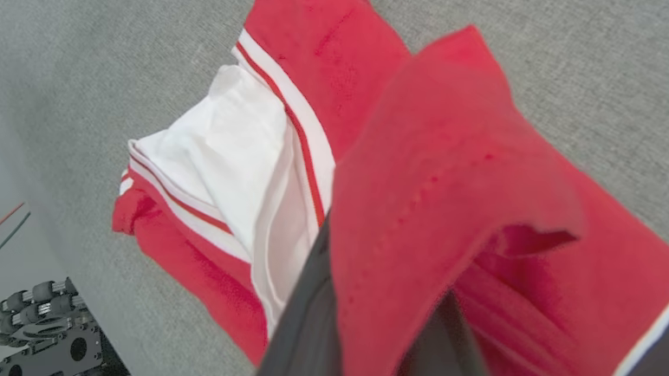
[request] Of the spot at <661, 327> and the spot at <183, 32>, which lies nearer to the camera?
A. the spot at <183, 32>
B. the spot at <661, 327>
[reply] B. the spot at <661, 327>
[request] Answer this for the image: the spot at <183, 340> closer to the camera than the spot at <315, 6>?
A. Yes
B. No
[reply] B. No
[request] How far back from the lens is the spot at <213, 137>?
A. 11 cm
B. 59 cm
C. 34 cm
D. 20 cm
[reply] D. 20 cm
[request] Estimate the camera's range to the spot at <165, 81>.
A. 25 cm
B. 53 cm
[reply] A. 25 cm
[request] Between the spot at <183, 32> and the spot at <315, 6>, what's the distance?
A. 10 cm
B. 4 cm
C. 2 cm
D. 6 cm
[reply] A. 10 cm
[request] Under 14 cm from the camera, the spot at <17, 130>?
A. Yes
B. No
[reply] B. No
